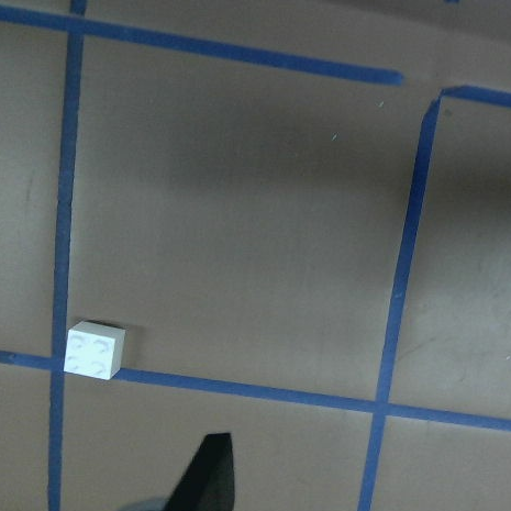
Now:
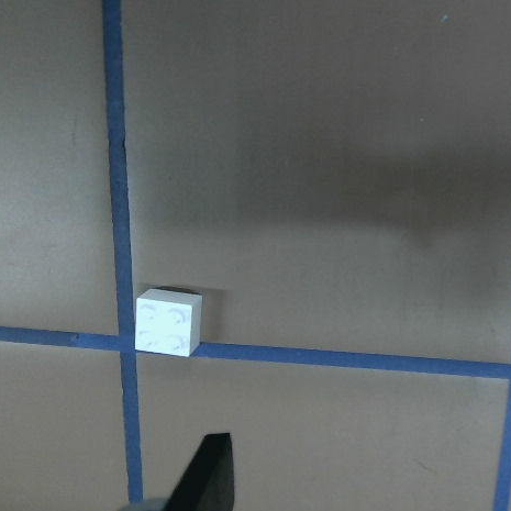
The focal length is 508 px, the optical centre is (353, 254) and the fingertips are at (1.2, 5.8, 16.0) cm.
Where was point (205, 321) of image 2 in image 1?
[126, 351]
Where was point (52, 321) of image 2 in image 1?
out of view
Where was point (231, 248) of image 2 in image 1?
[153, 292]
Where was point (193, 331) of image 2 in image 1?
[115, 359]
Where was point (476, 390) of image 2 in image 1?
[346, 421]
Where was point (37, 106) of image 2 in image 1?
[0, 168]
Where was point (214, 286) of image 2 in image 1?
[136, 323]
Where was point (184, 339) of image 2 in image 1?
[106, 365]
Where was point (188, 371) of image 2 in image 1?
[108, 392]
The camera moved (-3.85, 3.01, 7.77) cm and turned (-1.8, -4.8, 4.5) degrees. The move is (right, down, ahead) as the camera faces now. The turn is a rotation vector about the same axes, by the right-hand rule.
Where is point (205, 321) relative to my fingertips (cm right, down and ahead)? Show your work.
Same point in image 1: (126, 351)
Lens distortion: small
Without the rotation = (126, 351) rotated by (1.8, 4.8, -4.5) degrees = (184, 347)
Shift in y = 347 - 321 = 26 px
Pixels from centre = 347 - 254 = 93 px
Depth = (focal length × move down - pixels from centre × move ahead) / shift = (508 × 3.01 - 93 × 7.77) / 26 = (1529.08 - 722.61) / 26 = 806.47 / 26 = 31.0 cm
Right of the camera = (x - centre x) × depth / focal length = (205 - 353) × 31.0 / 508 = -9.0 cm
Down from the camera = (y - centre y) × depth / focal length = (321 - 254) × 31.0 / 508 = 4.1 cm
From the fingertips = (right, down, depth) - fingertips = (-9.0, 4.1, 31.0) - (1.2, 5.8, 16.0) = (-10.2, -1.7, 15.0) cm
Between the fingers? no
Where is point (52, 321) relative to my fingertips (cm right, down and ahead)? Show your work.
Same point in image 1: out of view, so can't triangulate
Estimated depth ≈ 31.2 cm
Right of the camera = (x - centre x) × depth / focal length = (52 - 353) × 31.2 / 508 = -18.5 cm
Down from the camera = (y - centre y) × depth / focal length = (321 - 254) × 31.2 / 508 = 4.1 cm
From the fingertips = (right, down, depth) - fingertips = (-18.5, 4.1, 31.2) - (1.2, 5.8, 16.0) = (-19.7, -1.7, 15.2) cm
Between the fingers? no
